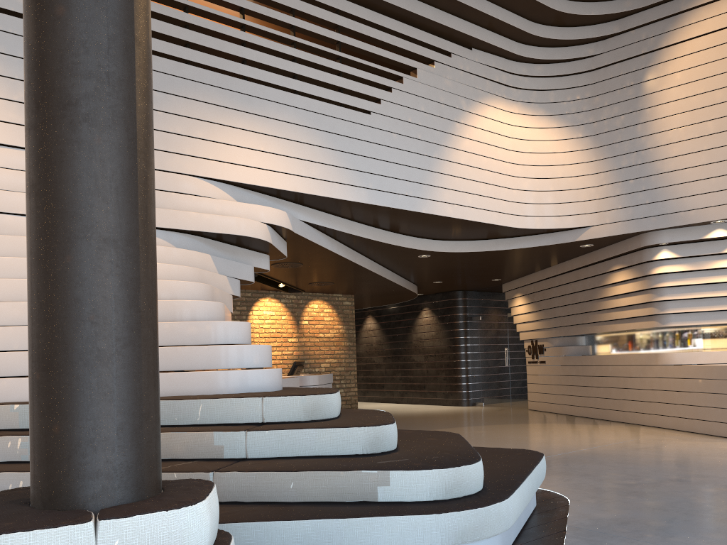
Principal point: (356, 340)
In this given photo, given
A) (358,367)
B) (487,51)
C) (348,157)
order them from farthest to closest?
(358,367)
(487,51)
(348,157)

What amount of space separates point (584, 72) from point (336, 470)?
7829 millimetres

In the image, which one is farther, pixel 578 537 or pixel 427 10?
pixel 427 10

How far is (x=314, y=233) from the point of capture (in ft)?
24.1

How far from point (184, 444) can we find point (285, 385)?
5.04 metres

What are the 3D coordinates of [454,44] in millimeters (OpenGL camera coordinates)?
(1273, 3825, -8090)

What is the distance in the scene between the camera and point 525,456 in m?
4.56

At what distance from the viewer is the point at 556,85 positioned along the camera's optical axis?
8.84 metres

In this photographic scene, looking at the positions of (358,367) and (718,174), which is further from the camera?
(358,367)

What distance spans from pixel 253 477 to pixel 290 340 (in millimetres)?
8990

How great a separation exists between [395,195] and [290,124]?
1.51 metres

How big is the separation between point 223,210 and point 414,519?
3965 millimetres

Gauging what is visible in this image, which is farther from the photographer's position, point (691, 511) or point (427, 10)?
point (427, 10)

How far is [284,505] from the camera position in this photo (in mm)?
3231

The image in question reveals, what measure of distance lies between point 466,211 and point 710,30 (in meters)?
3.69

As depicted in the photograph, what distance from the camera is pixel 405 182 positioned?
7.41 metres

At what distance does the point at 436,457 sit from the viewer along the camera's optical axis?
350 centimetres

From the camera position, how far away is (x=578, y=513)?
4323mm

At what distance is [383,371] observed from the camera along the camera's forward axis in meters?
16.6

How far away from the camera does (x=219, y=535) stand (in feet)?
6.90

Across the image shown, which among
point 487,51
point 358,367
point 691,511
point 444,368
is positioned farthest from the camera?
point 358,367

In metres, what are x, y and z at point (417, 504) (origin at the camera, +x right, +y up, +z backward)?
(0.31, -0.83, -3.16)

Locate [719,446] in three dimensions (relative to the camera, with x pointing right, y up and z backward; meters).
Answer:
(4.15, -1.21, -7.15)
